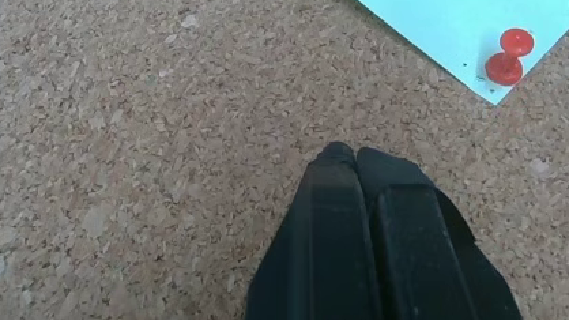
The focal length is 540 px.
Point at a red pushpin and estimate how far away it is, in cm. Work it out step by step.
Location: (509, 57)
Edges: (496, 82), (526, 31)
Size in pixels = sqrt((526 - 496)^2 + (82 - 31)^2) = 59 px
Real size ≈ 1.3 cm
Depth = focal length * real size / size in pixels = 540 * 1.3 / 59 = 11.9 cm
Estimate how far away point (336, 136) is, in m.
0.112
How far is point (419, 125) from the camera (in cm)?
11.4
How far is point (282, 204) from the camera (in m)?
0.102
